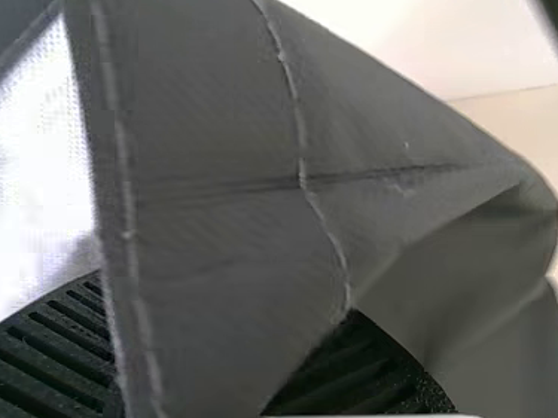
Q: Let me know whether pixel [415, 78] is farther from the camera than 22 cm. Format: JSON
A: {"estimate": true}
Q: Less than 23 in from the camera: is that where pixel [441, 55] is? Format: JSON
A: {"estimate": true}
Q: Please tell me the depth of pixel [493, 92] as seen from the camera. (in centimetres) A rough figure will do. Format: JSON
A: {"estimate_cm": 46}
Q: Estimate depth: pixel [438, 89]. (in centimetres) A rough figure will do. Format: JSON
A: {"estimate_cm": 48}
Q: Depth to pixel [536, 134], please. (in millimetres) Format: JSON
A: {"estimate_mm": 430}
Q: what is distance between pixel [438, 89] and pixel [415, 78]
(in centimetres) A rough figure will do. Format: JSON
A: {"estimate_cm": 2}
